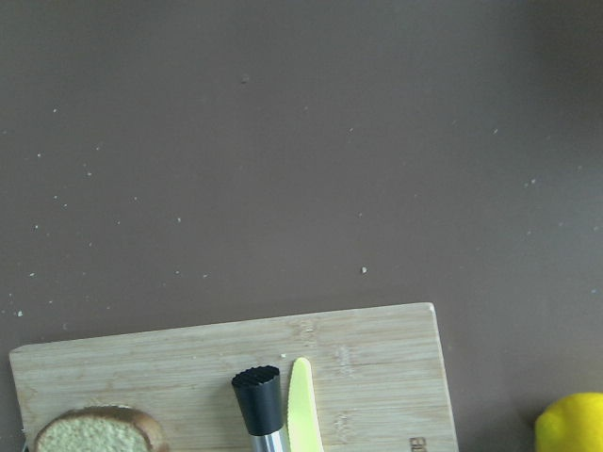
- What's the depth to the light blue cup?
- Light blue cup not found
- Guess how far the spot at pixel (132,22) is from the lens.
- 320mm
- which one closer to camera, the spot at pixel (4,402) or the muddler?
- The muddler
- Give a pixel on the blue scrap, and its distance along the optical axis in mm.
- Not in this picture
